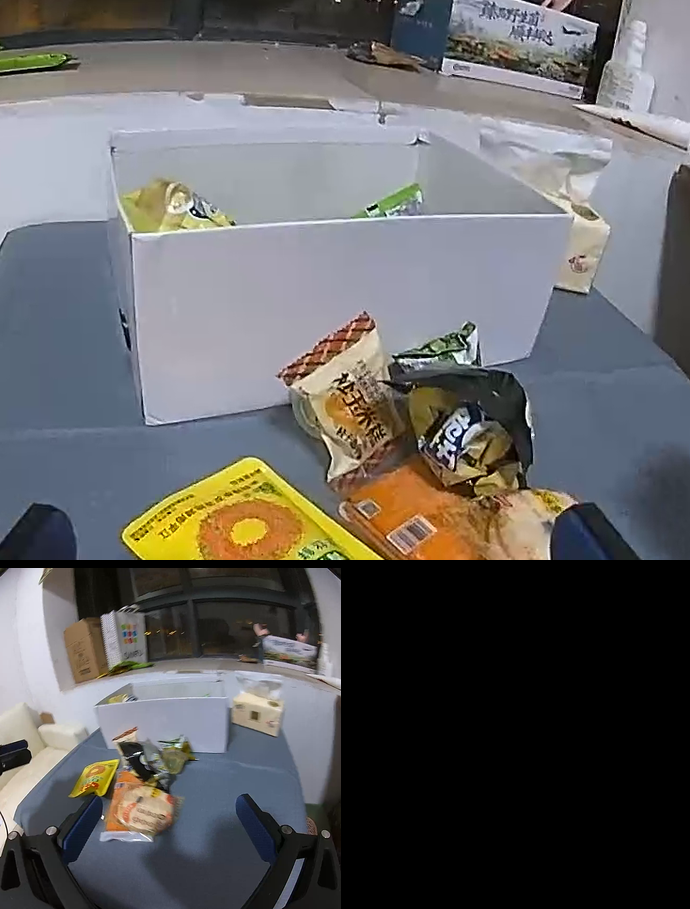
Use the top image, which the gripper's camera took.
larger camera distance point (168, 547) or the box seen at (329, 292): the box seen at (329, 292)
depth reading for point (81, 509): 24.4 cm
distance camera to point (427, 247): 32.1 cm
